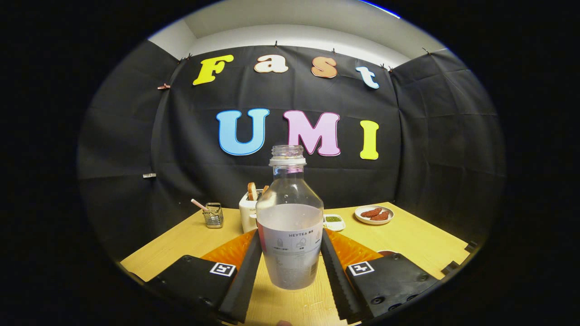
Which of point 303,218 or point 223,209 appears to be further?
point 223,209

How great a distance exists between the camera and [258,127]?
778mm

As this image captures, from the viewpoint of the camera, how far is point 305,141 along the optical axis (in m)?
0.825

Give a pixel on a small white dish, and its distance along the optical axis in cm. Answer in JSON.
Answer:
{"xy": [334, 222], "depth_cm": 58.4}

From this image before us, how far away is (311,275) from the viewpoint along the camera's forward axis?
4.58 inches

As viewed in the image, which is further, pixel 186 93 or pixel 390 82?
pixel 390 82

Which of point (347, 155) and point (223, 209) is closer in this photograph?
point (223, 209)

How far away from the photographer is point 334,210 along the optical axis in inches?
28.87

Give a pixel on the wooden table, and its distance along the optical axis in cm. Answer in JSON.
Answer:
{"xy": [181, 244], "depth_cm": 35.7}

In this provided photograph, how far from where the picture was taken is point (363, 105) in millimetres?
885

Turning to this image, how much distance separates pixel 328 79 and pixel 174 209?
146.2 cm

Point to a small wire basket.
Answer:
(213,215)

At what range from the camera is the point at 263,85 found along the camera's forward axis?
762mm

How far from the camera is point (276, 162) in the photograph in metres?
0.116

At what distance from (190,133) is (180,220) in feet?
2.191

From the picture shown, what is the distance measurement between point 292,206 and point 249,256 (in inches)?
2.19

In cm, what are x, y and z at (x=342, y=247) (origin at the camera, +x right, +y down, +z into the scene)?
(3.9, 7.3, 9.9)

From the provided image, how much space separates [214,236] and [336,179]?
0.743 m

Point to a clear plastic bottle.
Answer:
(290,226)

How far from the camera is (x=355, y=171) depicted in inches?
35.67

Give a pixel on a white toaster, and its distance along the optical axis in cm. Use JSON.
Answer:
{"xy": [247, 213], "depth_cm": 46.0}

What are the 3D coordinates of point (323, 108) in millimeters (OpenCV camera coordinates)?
(176, -423, 834)
